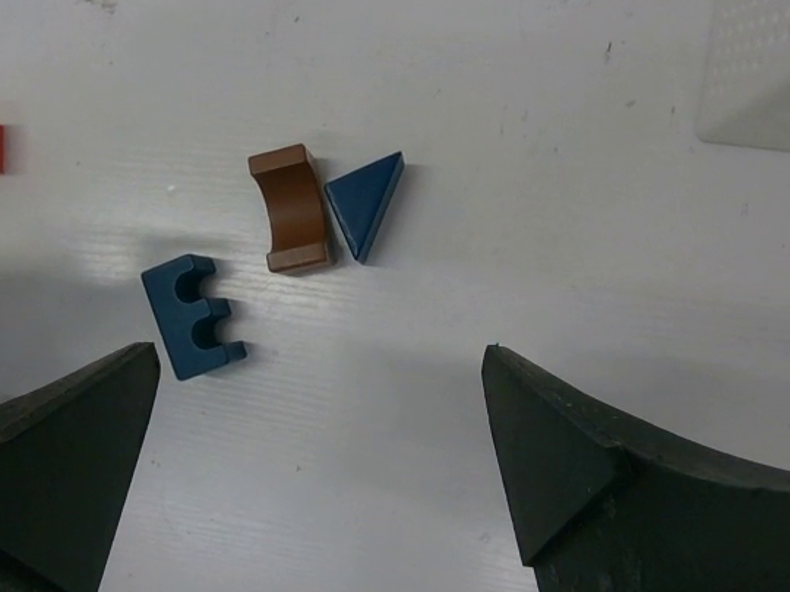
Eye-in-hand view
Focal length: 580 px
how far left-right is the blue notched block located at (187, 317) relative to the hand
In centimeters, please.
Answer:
Compared with the fingertips, the blue notched block located at (187, 317) sits off to the side by 7.0 centimeters to the left.
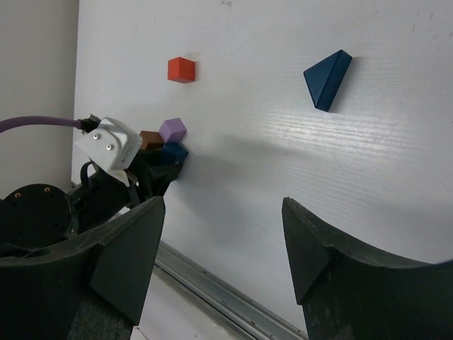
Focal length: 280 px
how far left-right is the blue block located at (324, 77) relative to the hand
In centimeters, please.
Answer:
Compared with the fingertips, the blue block located at (324, 77) sits off to the side by 9.1 centimeters to the right.
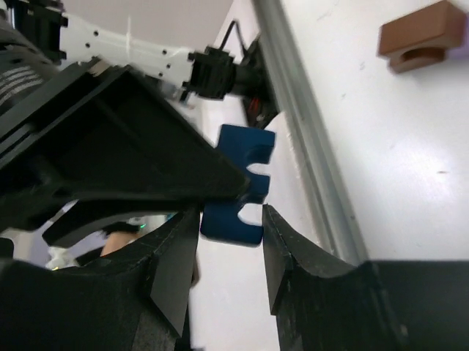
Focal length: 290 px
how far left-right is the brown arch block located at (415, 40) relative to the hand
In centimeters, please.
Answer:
Compared with the fingertips, the brown arch block located at (415, 40) sits off to the side by 15.4 centimeters to the right.
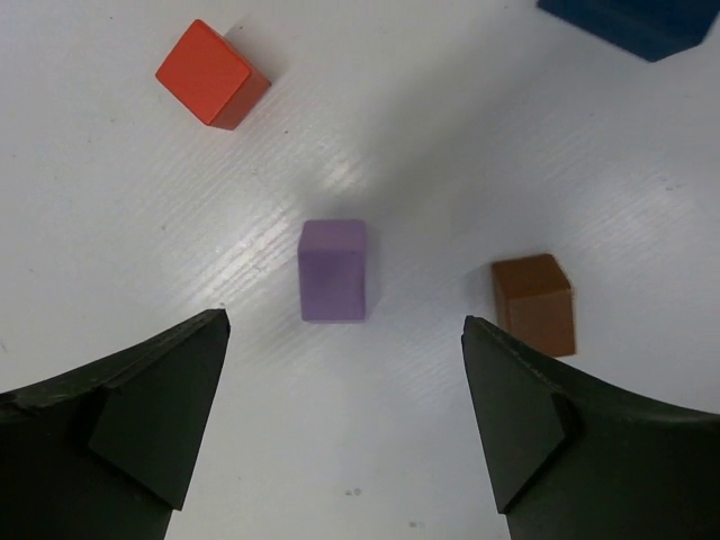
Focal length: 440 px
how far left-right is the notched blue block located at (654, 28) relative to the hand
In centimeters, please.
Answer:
Compared with the fingertips, the notched blue block located at (654, 28) sits off to the side by 11.7 centimeters to the right.
